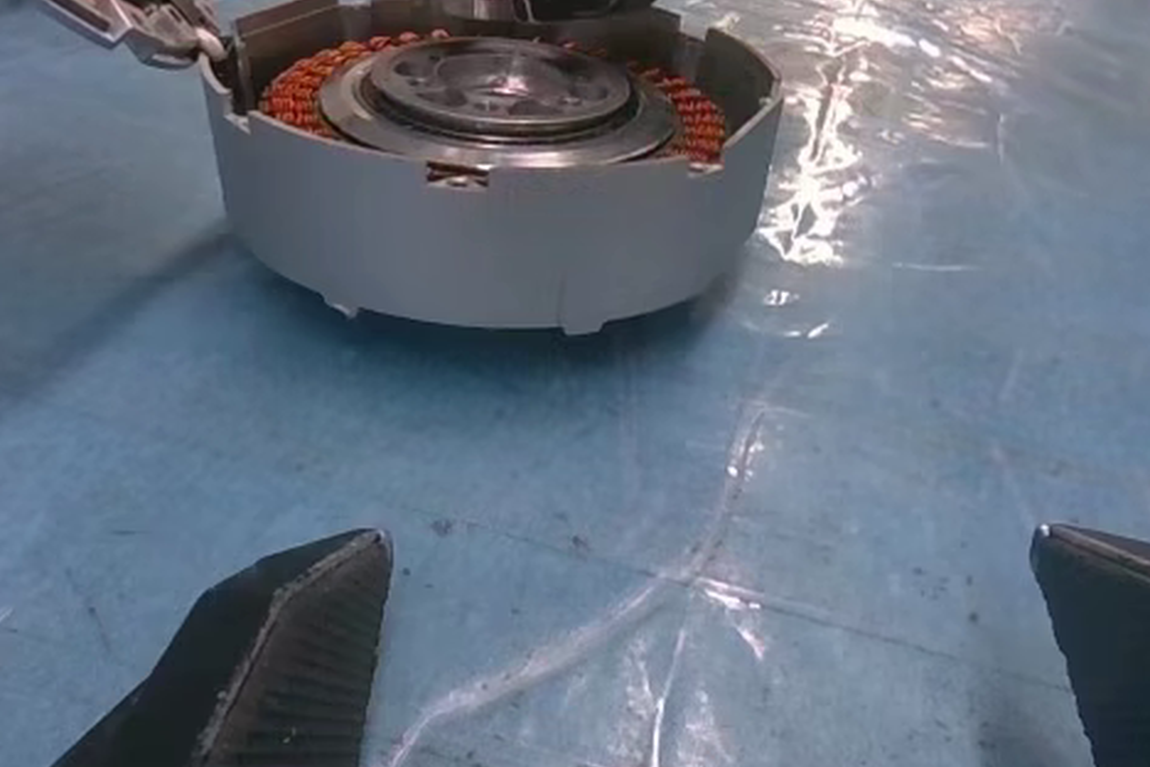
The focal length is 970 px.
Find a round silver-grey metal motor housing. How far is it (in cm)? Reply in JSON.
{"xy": [450, 237], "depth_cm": 12.3}
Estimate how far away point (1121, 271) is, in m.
0.192
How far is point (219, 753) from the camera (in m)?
0.063
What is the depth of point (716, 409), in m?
0.143
